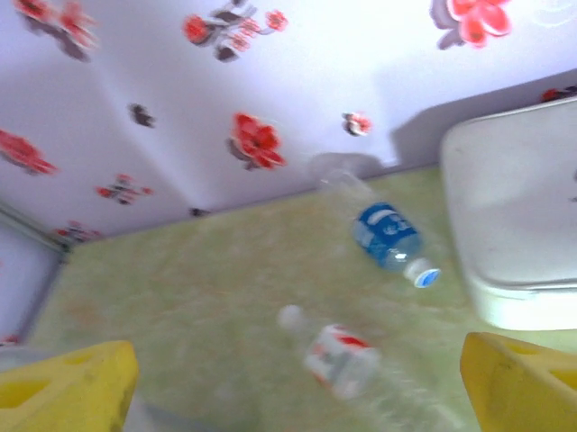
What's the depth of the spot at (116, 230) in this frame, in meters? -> about 0.793 meters
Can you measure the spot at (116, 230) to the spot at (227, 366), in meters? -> about 0.474 meters
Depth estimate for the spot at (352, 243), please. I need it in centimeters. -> about 50.6 centimeters
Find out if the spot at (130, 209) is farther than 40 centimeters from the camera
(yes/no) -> yes
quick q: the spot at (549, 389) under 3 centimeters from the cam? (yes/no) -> no
